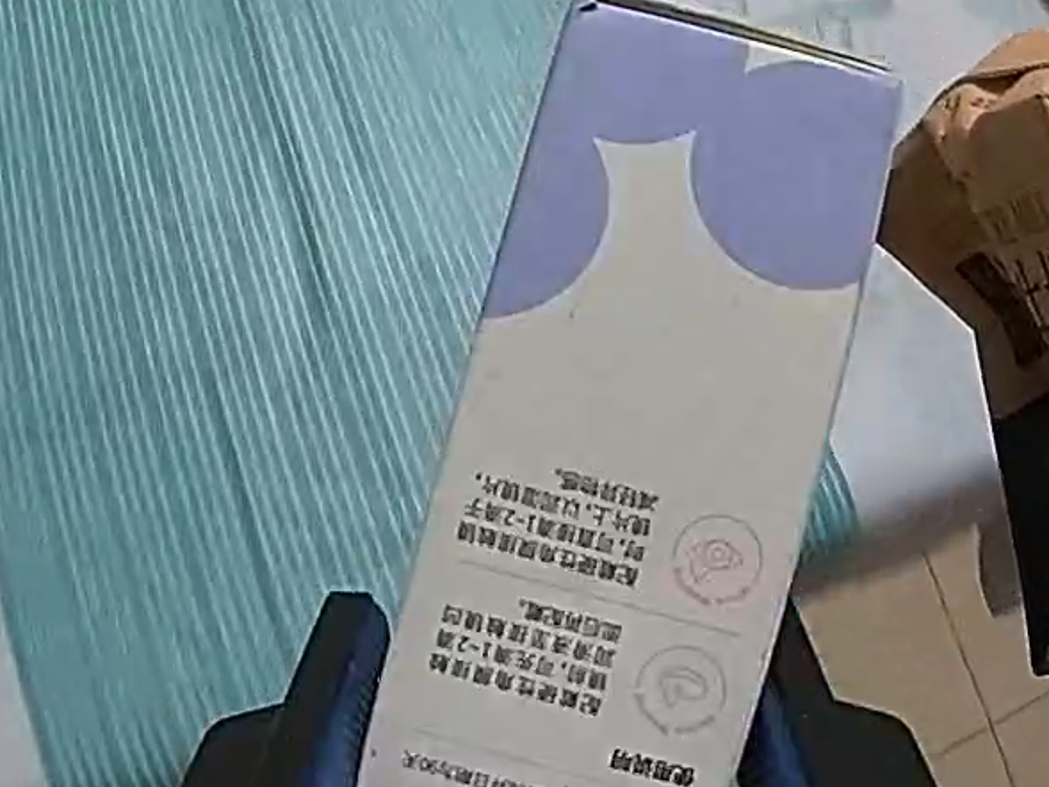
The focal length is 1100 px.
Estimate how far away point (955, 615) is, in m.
0.961
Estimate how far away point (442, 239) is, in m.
0.299
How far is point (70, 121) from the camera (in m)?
0.291
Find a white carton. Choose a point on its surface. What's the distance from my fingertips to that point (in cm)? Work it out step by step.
Where the fingertips would meet: pixel (537, 635), depth ≈ 13.1 cm
White carton: pixel (636, 440), depth ≈ 9.8 cm
Ahead = object depth - fingertip depth = 9.8 - 13.1 = -3.3 cm
Right of the fingertips ≈ 0.9 cm
Down from the fingertips ≈ -2.7 cm
Distance = √(ahead² + right² + down²) = √((-3.3)² + 0.9² + (-2.7)²) = 4.4 cm
